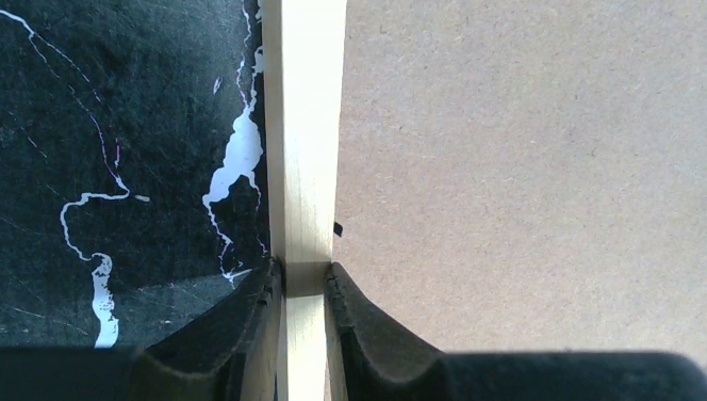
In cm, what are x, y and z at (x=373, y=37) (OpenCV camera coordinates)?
(0.5, -4.1, 11.9)

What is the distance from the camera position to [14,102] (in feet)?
0.31

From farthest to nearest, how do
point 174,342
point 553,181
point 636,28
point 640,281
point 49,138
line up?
point 640,281, point 553,181, point 636,28, point 49,138, point 174,342

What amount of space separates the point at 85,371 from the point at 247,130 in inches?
3.85

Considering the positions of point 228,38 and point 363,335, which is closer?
point 363,335

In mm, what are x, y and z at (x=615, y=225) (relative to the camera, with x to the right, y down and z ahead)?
(112, 11, 208)

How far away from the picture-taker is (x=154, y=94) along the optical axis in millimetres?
107

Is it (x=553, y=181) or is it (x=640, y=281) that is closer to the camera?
(x=553, y=181)

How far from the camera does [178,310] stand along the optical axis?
14.6 centimetres

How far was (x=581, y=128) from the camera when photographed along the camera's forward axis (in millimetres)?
168

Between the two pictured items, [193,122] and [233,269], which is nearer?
[193,122]

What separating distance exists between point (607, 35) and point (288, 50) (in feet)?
0.34

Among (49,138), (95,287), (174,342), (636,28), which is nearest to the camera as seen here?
(174,342)

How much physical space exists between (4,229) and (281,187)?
71mm

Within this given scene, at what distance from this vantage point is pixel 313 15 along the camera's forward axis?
10.5 cm

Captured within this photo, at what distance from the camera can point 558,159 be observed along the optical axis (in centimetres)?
17.1

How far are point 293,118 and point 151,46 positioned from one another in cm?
3.7

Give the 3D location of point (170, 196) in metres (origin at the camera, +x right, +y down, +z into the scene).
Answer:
(-0.051, -0.001, 0.123)

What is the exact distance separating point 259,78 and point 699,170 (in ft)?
0.64

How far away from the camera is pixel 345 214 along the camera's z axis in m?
0.14

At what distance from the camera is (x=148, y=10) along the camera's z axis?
0.10 meters

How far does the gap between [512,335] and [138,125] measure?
7.55 inches

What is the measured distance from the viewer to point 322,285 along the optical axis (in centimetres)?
14.6
